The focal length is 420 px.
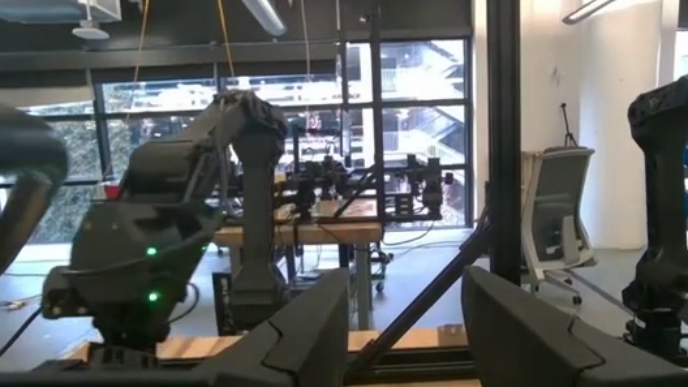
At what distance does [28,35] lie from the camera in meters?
4.599

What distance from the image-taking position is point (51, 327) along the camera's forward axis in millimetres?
3164

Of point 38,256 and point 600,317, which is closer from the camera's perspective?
point 600,317

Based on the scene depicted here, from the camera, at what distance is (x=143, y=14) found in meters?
4.536

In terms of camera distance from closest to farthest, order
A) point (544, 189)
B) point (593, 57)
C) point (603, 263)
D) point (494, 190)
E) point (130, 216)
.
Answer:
point (130, 216)
point (494, 190)
point (544, 189)
point (603, 263)
point (593, 57)

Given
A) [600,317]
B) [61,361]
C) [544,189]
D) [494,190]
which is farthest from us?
[600,317]

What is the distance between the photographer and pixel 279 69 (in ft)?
14.962

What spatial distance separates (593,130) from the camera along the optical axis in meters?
4.101

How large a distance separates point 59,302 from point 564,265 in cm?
237.7

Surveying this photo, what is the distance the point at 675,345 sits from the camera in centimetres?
59.0

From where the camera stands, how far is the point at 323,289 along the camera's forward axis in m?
0.089

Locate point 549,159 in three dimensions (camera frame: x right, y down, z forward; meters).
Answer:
(1.087, -0.180, 2.166)

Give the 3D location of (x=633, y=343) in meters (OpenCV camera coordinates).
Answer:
(0.459, 0.237, 0.625)

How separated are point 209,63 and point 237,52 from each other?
322mm

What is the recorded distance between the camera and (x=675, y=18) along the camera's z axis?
12.727ft

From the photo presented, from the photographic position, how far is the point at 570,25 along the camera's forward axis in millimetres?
4154

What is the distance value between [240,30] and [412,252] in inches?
114.76

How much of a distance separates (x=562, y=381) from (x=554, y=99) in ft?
15.670

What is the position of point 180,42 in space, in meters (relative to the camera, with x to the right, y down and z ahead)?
(-1.694, -1.572, 4.553)

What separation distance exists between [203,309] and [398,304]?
4.818 feet

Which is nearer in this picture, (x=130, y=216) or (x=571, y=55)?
(x=130, y=216)

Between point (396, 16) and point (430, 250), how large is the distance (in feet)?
8.332
